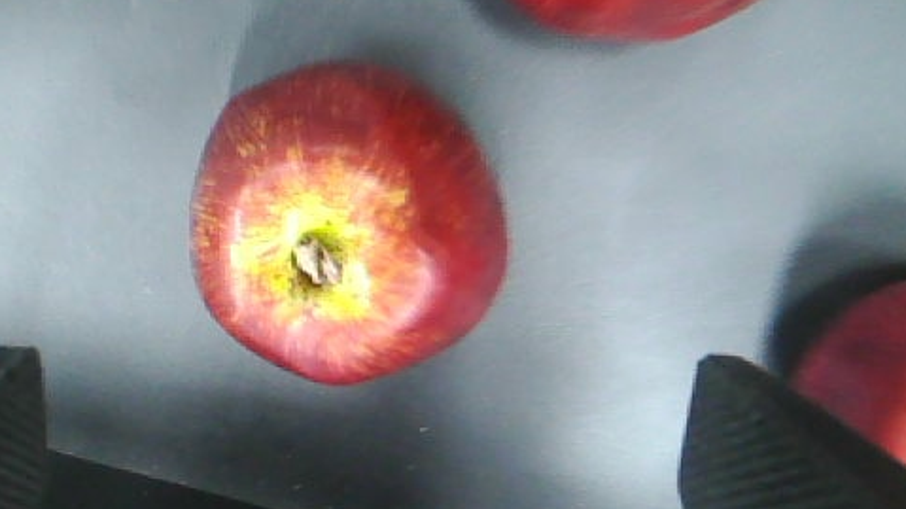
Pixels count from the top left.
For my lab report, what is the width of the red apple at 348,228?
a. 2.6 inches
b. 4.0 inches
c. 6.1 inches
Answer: a
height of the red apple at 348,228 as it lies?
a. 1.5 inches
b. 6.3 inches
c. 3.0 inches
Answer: c
